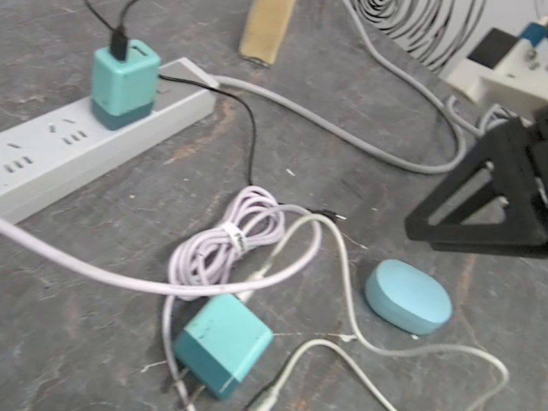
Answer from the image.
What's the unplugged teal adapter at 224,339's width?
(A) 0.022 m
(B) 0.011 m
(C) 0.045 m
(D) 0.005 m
(C)
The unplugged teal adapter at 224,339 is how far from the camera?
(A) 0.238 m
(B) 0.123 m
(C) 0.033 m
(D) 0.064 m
(A)
